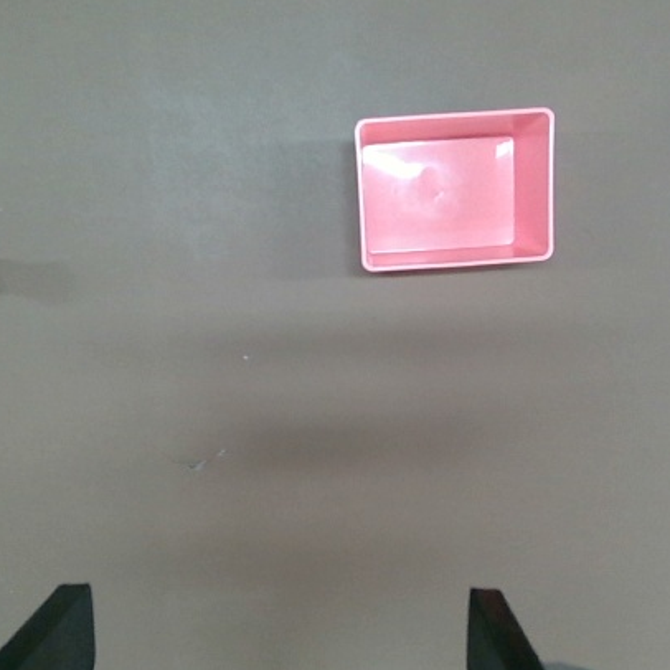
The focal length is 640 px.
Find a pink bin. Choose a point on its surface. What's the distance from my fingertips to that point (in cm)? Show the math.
Where the fingertips would meet: at (287, 604), depth ≈ 16.4 cm
Pink bin: at (454, 187), depth ≈ 53.1 cm
Ahead = object depth - fingertip depth = 53.1 - 16.4 = 36.7 cm
Right of the fingertips ≈ 11.5 cm
Down from the fingertips ≈ -21.4 cm
Straight-line distance = √(ahead² + right² + down²) = √(36.7² + 11.5² + (-21.4)²) = 44.0 cm
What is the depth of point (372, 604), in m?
0.616
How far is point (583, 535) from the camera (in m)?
0.605
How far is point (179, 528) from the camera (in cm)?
59.5
